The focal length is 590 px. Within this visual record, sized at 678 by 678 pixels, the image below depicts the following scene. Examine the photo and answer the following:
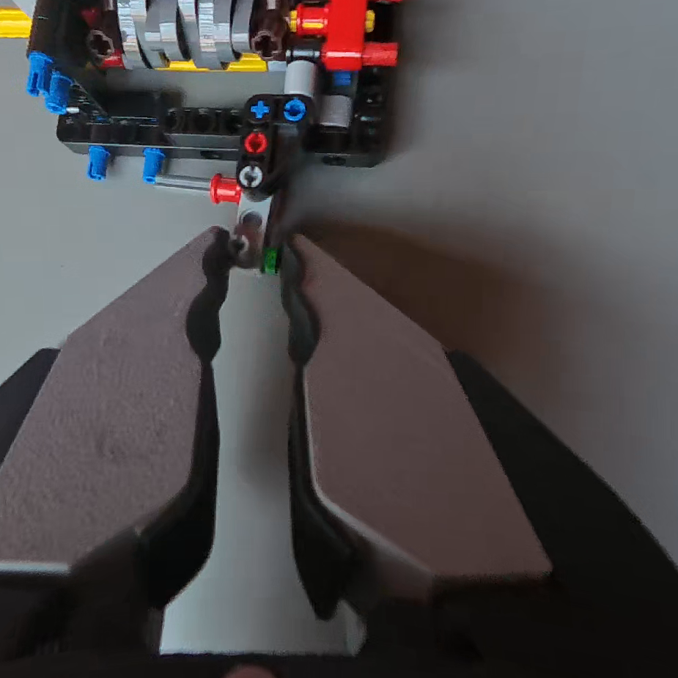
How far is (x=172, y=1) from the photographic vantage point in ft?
0.428

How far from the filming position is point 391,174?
0.155 m

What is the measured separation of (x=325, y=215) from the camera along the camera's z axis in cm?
15.4

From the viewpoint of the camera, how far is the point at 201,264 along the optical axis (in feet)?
0.369

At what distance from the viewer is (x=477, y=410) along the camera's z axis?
8.9 centimetres

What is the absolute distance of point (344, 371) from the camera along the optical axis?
0.092 metres

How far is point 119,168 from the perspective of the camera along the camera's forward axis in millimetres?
154

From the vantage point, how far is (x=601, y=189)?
0.154 metres

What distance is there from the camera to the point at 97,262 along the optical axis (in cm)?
15.3
